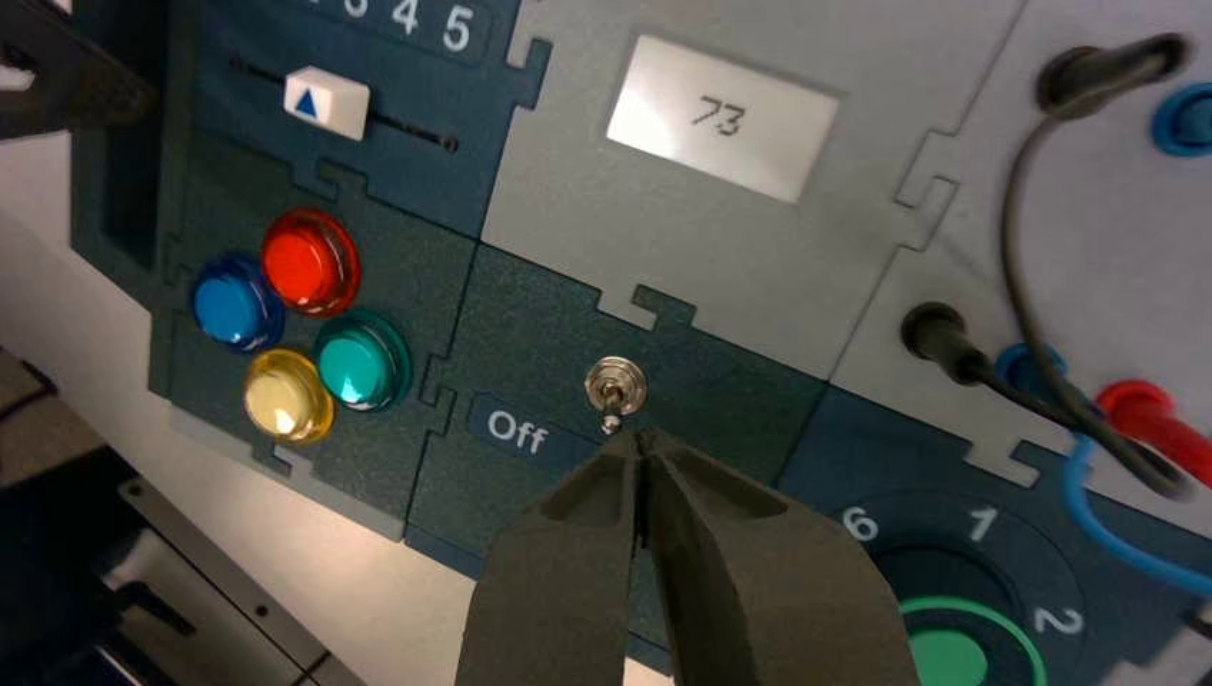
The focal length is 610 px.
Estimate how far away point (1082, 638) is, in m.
0.152
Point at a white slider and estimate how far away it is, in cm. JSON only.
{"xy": [326, 103], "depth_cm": 15.3}
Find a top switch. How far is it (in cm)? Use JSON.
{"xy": [618, 385], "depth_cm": 16.6}
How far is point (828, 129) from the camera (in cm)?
13.8
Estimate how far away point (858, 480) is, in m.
0.158
